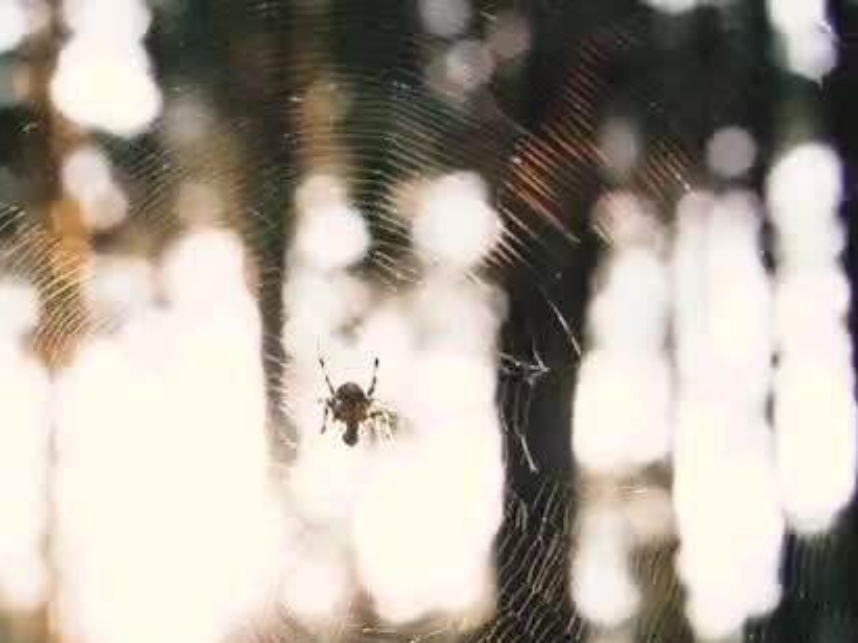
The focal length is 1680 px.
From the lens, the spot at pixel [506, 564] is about 47.7 centimeters away.
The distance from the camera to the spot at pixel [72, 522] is 46.2 centimeters.
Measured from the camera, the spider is 47.9 centimeters away.
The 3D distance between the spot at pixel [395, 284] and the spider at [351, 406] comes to 3.7 centimeters.
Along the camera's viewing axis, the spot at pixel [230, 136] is 47.0 centimeters out.
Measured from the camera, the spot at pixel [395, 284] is 47.7 centimeters away.
